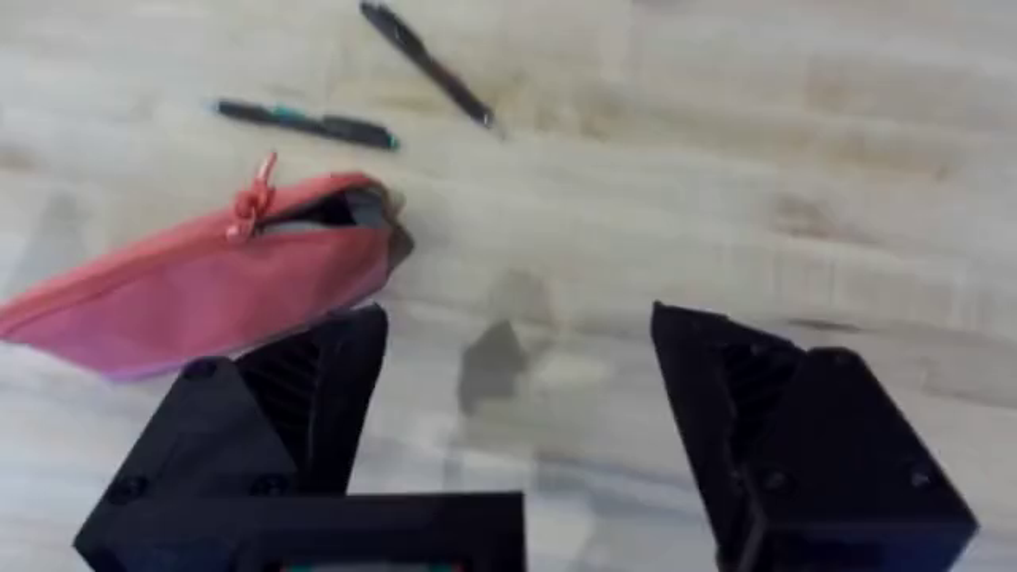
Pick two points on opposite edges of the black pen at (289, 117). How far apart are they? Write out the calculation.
True size ≈ 13.3 cm
Edges: (216, 103), (396, 139)
Apparent size = √((396 - 216)² + (139 - 103)²) = 184 px
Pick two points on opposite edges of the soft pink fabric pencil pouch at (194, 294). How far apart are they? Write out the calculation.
True size ≈ 21.6 cm
Edges: (74, 362), (384, 189)
Apparent size = √((384 - 74)² + (362 - 189)²) = 355 px
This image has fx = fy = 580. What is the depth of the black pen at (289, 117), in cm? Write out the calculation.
Distance from the camera = focal length · true size / apparent size = 580 · 13.3 / 184 = 41.9 cm
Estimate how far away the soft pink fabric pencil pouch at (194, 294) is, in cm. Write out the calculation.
Distance from the camera = focal length · true size / apparent size = 580 · 21.6 / 355 = 35.3 cm
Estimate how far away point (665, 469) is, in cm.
37.8
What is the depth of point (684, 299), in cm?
38.9
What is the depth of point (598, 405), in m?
0.384
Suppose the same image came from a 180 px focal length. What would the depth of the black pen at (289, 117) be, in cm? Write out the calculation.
Distance from the camera = focal length · true size / apparent size = 180 · 13.3 / 184 = 13.0 cm
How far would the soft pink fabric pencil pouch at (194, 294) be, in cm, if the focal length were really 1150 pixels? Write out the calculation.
Distance from the camera = focal length · true size / apparent size = 1150 · 21.6 / 355 = 70.0 cm
